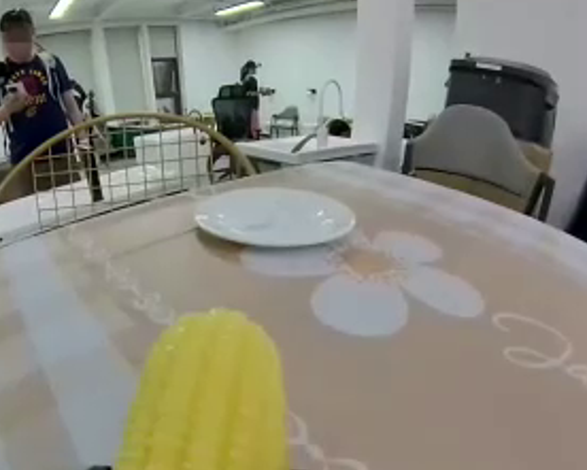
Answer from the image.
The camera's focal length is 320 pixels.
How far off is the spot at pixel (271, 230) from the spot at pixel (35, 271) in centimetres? Roughly 20.7 cm
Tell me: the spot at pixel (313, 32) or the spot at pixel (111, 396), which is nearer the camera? The spot at pixel (111, 396)
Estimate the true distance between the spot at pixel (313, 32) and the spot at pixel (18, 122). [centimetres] Roughly 516.2 cm
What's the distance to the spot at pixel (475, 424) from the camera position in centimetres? Roughly 12.8 cm
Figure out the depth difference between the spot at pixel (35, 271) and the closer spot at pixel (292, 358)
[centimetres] Roughly 4.9 cm
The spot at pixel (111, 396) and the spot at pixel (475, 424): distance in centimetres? Roughly 16.7 cm
